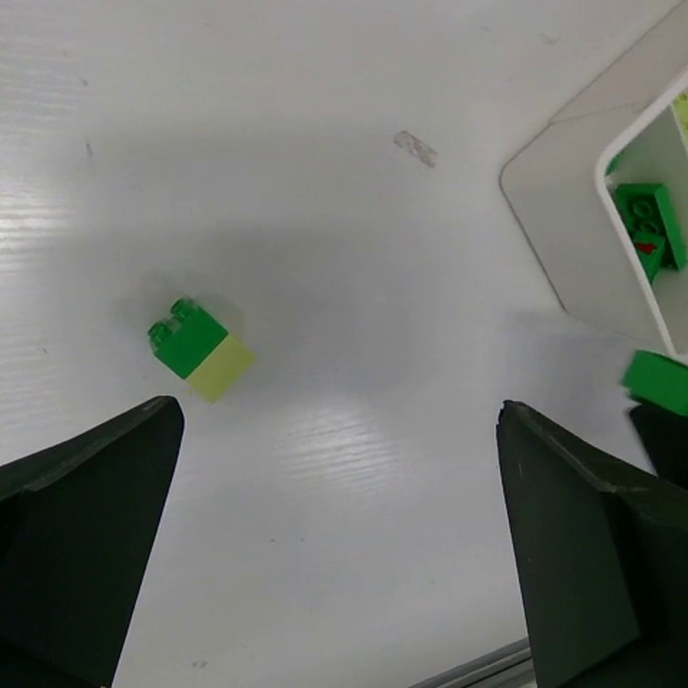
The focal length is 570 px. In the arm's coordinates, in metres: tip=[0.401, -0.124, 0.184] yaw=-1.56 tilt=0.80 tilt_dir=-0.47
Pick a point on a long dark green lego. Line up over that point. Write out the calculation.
Long dark green lego: pixel (185, 337)
Going straight down, the gripper lands at: (219, 335)
Error right in the picture ≈ -0.016 m
Error up in the picture ≈ 0.000 m
Picture right, in the arm's axes = (cos(yaw), sin(yaw)) = (cos(-1.56), sin(-1.56)) = (0.011, -1.000)
Picture up, in the arm's axes = (-sin(yaw), cos(yaw)) = (1.000, 0.011)
Move = error right × picture right + error up × picture up = -0.016 × (0.011, -1.000) + 0.000 × (1.000, 0.011) = (0.000, 0.016) m
Goal = tip + move = (0.401, -0.124) + (0.000, 0.016) = (0.401, -0.108) m
Distance to move = √(0.000² + 0.016²) = 0.016 m
Already lined up (within 0.02 m)? 0.016 < 0.02, so yes
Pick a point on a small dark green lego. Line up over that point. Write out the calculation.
Small dark green lego: pixel (660, 380)
Going straight down, the gripper lands at: (219, 335)
Error right in the picture ≈ 0.191 m
Error up in the picture ≈ -0.020 m
Picture right, in the arm's axes = (cos(yaw), sin(yaw)) = (cos(-1.56), sin(-1.56)) = (0.011, -1.000)
Picture up, in the arm's axes = (-sin(yaw), cos(yaw)) = (1.000, 0.011)
Move = error right × picture right + error up × picture up = 0.191 × (0.011, -1.000) + (-0.020) × (1.000, 0.011) = (-0.018, -0.191) m
Goal = tip + move = (0.401, -0.124) + (-0.018, -0.191) = (0.383, -0.315) m
Distance to move = √((-0.018)² + (-0.191)²) = 0.192 m
Already lined up (within 0.02 m)? 0.192 ≥ 0.02, so no
